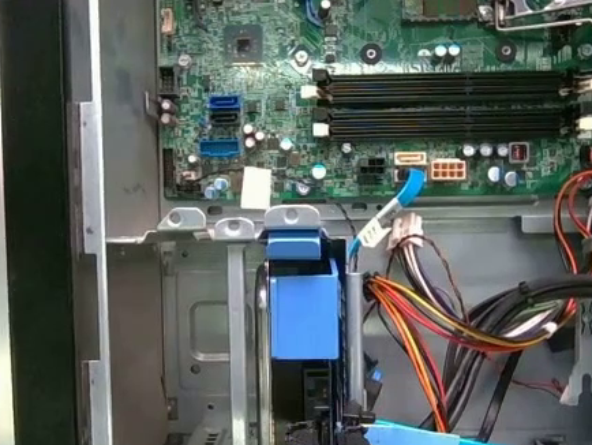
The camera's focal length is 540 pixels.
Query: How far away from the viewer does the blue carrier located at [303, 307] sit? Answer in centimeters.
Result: 16.8 centimeters.
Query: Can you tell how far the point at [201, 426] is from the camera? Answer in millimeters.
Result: 317 millimeters.
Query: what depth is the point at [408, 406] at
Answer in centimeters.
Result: 31.9 centimeters.
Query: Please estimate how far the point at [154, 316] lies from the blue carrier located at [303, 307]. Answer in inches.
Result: 6.3 inches.
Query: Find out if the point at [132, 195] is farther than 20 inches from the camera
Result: No.
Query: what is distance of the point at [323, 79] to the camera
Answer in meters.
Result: 0.296 meters.
